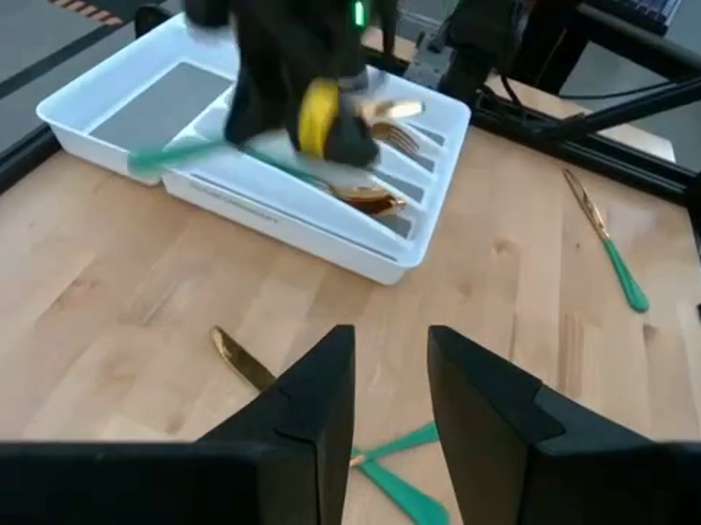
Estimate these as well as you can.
**In the actual world, the spot at column 216, row 161 is how far from the spot at column 126, row 359?**
8.5 inches

**Not the pixel distance, the real one: how far is the spot at column 457, row 406 from the spot at column 126, row 86?**
22.7 inches

**Is the separation between the spot at column 373, row 417 and the camera under 20 inches?**
Yes

**How far back from the lens is the spot at column 126, row 359?**
14.2 inches

**From the camera, how far is the spot at column 126, row 86?**
21.2 inches

